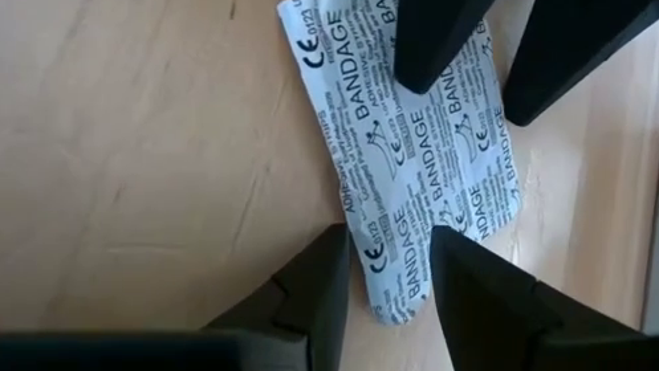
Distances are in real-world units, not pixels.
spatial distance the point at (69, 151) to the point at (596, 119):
8.3 inches
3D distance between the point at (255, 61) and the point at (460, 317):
2.6 inches
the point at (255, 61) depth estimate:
3.4 inches
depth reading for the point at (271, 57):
3.5 inches
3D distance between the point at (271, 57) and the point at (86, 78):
1.3 inches
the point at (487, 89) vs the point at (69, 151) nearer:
the point at (69, 151)
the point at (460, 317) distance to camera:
3.3 inches
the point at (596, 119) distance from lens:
7.7 inches
